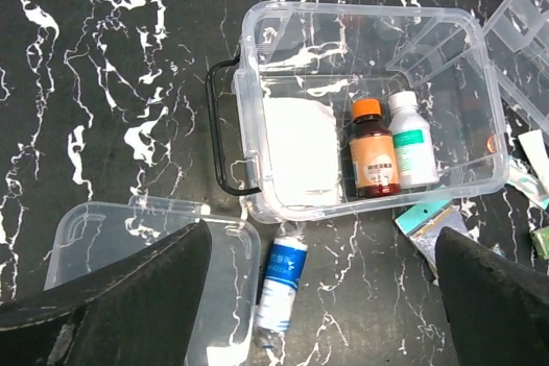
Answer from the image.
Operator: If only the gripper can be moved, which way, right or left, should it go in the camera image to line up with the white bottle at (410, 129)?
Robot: right
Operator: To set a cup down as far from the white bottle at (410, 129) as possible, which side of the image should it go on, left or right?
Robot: left
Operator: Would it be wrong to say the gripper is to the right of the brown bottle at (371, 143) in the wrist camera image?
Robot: yes
